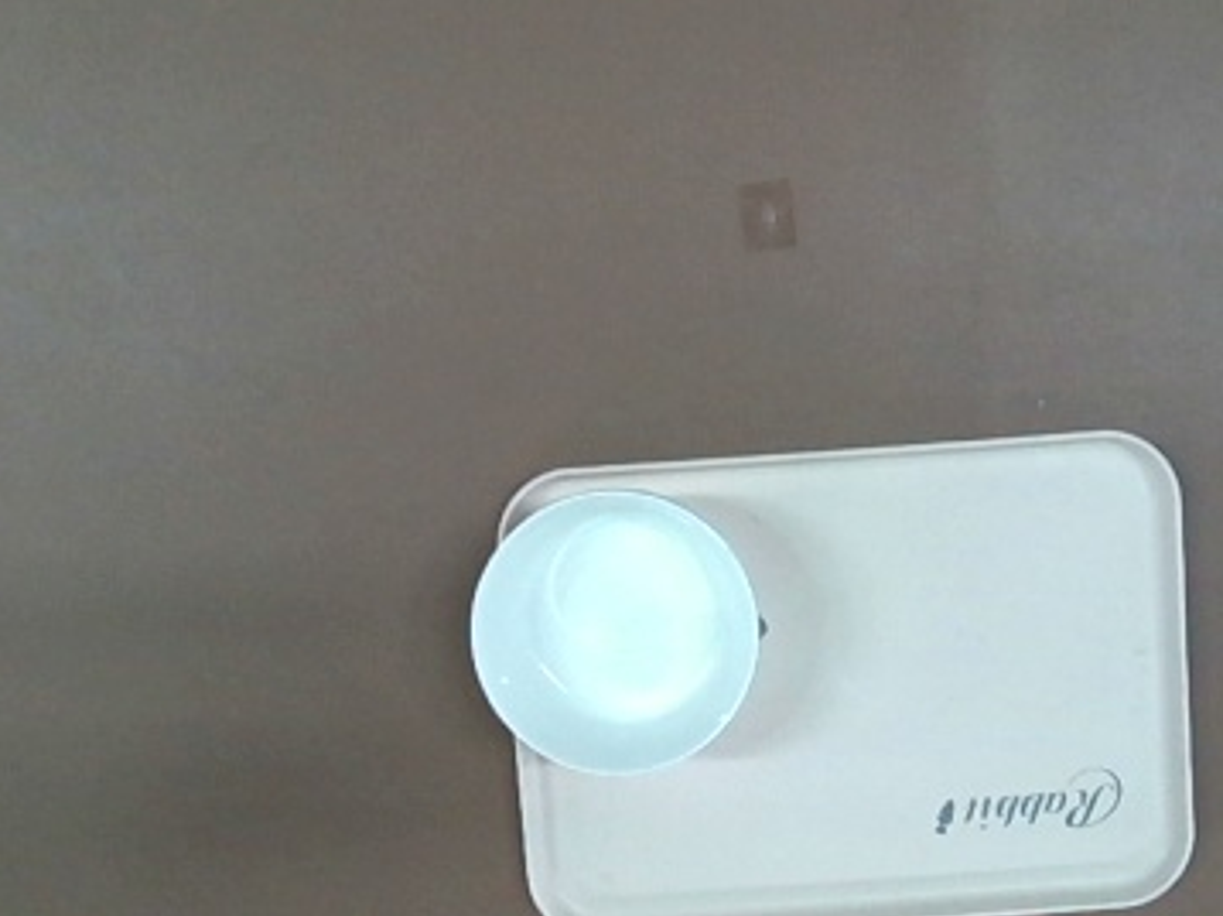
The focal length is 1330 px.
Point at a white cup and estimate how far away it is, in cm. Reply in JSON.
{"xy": [613, 603], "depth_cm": 58.5}
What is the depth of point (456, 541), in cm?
60.1
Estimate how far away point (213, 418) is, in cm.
59.6
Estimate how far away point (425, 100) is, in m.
0.584
